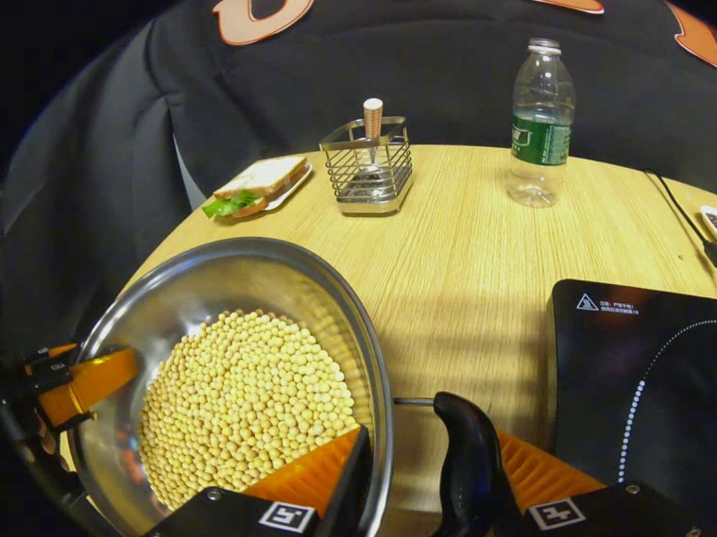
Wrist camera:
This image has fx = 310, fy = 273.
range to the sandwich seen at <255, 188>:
39.8 cm.
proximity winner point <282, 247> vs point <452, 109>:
Point <282, 247>.
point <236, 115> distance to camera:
63.8 cm.
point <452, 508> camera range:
7.1 cm.
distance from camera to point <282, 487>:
7.8 cm.
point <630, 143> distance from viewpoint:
34.3 cm.
